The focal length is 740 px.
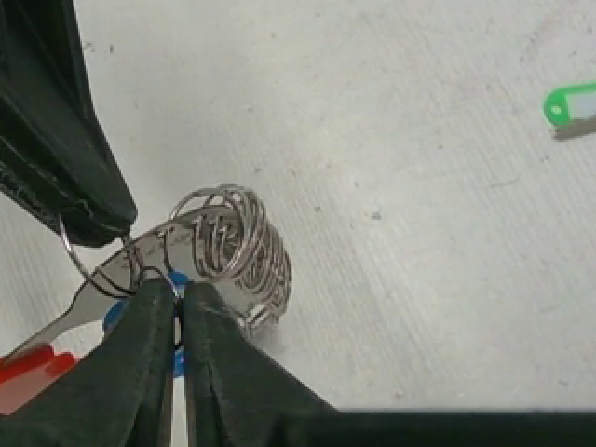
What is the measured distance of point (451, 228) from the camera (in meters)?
0.398

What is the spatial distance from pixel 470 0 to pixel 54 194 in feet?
1.160

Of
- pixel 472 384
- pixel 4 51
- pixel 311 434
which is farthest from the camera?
pixel 472 384

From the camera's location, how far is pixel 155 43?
16.98 inches

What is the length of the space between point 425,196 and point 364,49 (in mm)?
93

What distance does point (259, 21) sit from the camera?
43.4 cm

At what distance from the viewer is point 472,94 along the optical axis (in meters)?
0.419

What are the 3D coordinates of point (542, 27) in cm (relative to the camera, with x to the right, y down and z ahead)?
(13.5, -11.0, 42.8)

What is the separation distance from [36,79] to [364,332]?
268 millimetres

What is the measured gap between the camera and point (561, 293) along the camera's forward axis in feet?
1.275

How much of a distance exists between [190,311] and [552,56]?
355 millimetres

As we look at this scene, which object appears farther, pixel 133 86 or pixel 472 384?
pixel 133 86

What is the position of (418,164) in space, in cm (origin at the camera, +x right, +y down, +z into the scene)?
(6.3, -3.2, 40.8)

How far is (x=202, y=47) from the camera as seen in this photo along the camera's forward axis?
43.0 cm

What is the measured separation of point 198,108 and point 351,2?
11.0cm

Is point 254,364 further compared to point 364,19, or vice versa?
point 364,19

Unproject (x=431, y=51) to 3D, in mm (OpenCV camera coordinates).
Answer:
(74, -97, 426)

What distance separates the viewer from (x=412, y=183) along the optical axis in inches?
15.95

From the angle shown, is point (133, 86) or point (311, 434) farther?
point (133, 86)

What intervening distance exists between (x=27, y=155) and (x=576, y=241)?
1.070 ft

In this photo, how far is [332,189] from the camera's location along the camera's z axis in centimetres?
40.5

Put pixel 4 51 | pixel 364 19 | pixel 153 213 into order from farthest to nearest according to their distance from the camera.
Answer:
pixel 364 19 → pixel 153 213 → pixel 4 51

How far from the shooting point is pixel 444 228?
15.69 inches
